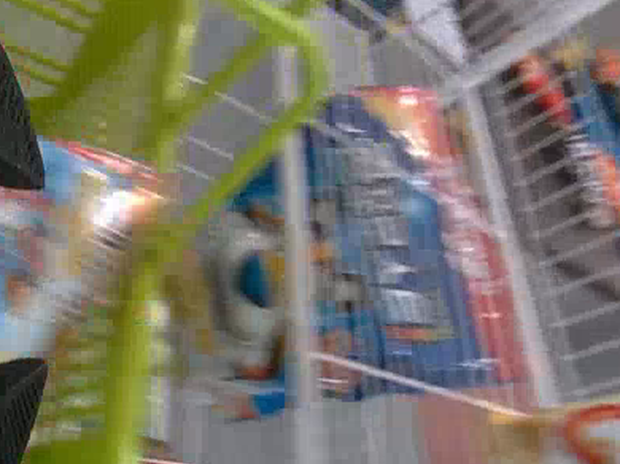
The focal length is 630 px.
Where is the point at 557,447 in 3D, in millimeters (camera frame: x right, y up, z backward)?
(143, -126, -366)

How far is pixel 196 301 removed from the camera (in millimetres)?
549

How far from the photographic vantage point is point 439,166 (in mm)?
549

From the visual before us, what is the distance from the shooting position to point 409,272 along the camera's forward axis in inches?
19.39

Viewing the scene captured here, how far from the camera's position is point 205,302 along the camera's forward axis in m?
0.541

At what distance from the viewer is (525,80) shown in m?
1.391

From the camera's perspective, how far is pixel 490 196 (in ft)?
1.864

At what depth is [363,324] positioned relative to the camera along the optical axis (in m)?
0.476

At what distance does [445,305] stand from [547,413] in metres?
0.127

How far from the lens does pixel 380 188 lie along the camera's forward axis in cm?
52.0

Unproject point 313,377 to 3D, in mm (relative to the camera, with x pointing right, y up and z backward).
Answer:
(2, -70, -300)

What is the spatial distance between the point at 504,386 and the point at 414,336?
8.1 centimetres

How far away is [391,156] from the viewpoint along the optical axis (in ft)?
1.748

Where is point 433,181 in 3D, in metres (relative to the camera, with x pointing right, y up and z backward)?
(0.102, 0.041, -0.536)

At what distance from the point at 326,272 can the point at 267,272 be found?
47mm

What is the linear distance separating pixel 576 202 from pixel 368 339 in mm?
1012
